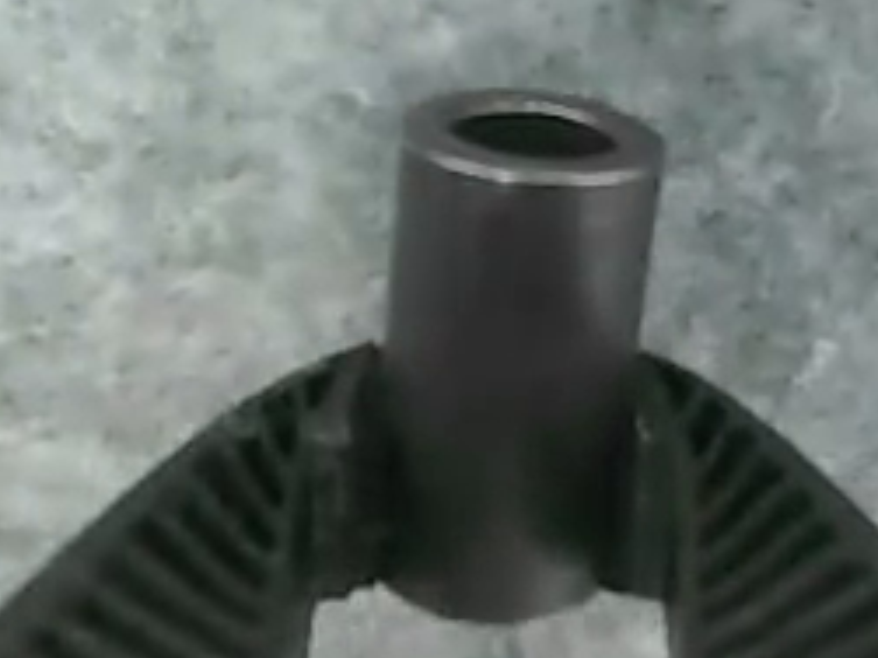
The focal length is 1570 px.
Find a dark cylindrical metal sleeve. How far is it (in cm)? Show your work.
Pixel: (526, 187)
Edges: (485, 622), (538, 96)
Size in pixels = sqrt((538 - 485)^2 + (622 - 96)^2) = 529 px
Real size ≈ 4.0 cm
Distance = focal length * real size / size in pixels = 1570 * 4.0 / 529 = 11.9 cm
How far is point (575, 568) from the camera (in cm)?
11.9
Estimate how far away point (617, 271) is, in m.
0.12
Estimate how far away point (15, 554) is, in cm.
14.1
